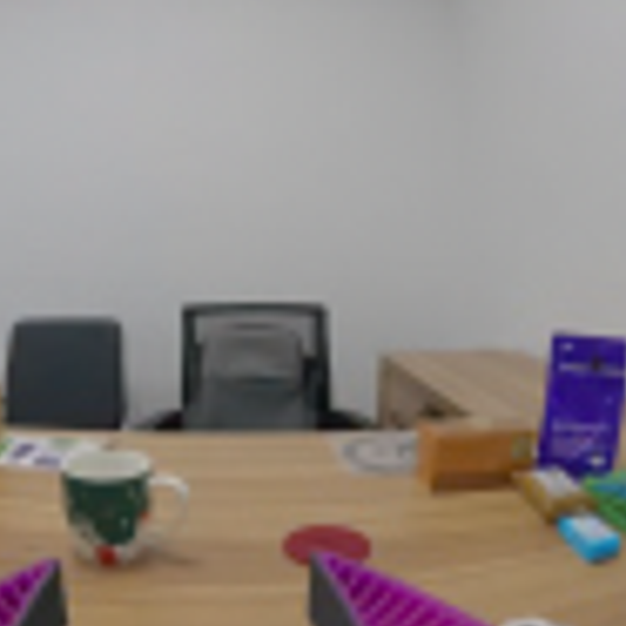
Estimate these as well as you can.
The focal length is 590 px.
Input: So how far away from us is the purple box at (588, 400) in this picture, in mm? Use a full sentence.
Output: The camera is separated from the purple box at (588, 400) by 752 millimeters.
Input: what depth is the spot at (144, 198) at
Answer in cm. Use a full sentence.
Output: Along the camera's viewing axis, the spot at (144, 198) is 197.7 centimeters out.
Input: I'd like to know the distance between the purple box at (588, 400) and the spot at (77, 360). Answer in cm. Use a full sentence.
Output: The purple box at (588, 400) and the spot at (77, 360) are 163.1 centimeters apart.
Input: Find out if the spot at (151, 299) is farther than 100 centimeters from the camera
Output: Yep.
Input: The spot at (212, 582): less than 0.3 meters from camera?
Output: Nope.
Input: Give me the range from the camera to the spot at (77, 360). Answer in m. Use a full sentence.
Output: The spot at (77, 360) is at a depth of 1.872 meters.
